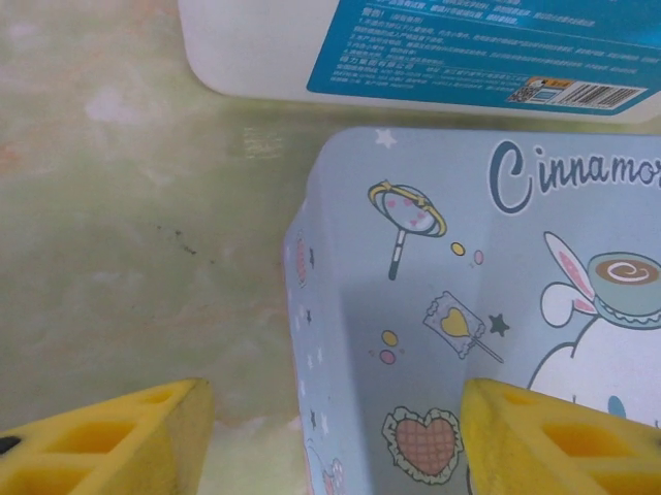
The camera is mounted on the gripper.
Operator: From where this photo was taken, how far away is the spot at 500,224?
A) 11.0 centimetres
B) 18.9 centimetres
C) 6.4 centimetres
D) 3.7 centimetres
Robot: A
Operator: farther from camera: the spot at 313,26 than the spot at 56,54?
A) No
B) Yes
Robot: A
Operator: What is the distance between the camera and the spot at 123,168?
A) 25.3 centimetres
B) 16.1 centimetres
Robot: B
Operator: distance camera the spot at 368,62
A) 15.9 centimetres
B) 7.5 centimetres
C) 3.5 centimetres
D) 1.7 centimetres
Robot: A
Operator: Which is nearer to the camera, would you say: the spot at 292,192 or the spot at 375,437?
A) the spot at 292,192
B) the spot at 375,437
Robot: B
